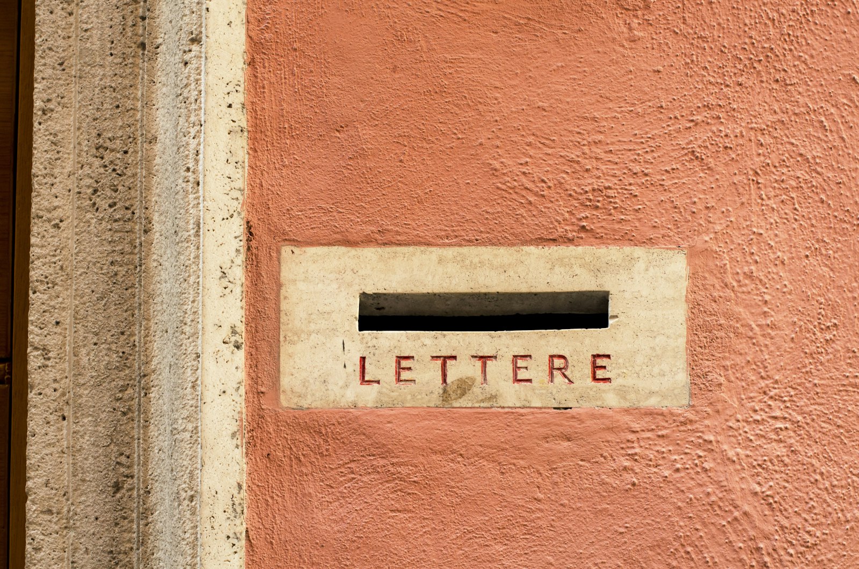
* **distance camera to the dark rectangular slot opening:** 0.61 m.
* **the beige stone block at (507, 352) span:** 0.36 m.
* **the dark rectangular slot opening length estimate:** 0.23 m.
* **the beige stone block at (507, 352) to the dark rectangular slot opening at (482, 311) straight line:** 0.05 m.
